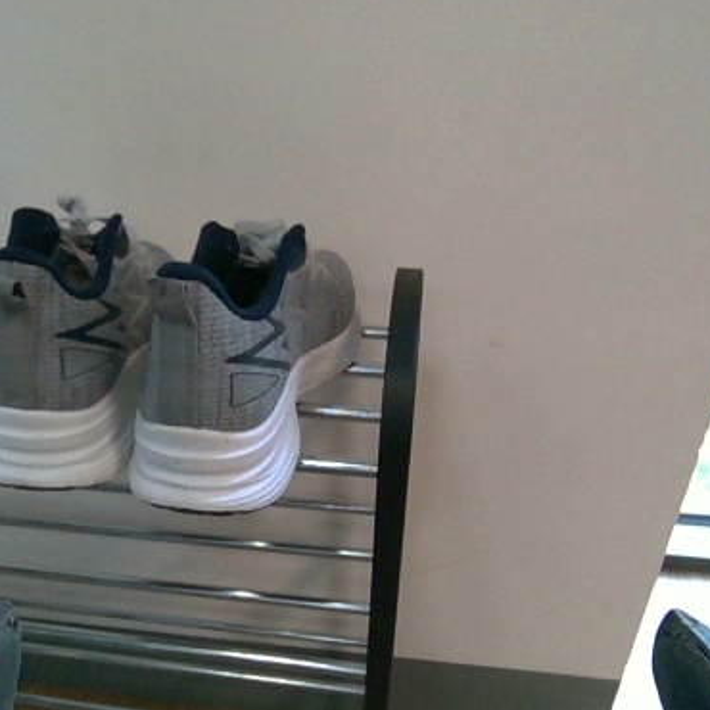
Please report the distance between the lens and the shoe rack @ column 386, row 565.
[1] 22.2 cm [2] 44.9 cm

2

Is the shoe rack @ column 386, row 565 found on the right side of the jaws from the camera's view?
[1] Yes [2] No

1

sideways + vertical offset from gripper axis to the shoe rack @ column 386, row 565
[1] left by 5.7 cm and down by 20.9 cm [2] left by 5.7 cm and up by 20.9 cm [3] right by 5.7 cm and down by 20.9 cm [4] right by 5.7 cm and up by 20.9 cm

3

